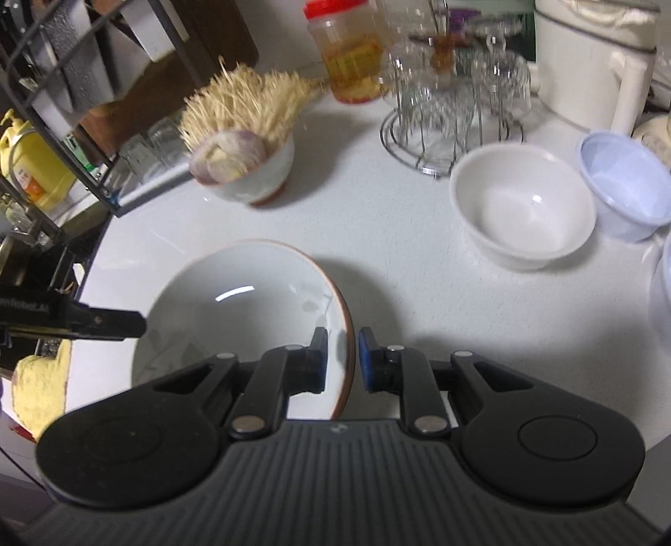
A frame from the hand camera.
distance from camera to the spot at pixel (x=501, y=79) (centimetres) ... 23.6
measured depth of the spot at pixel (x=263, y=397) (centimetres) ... 6.5
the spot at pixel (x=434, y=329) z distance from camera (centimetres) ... 21.4
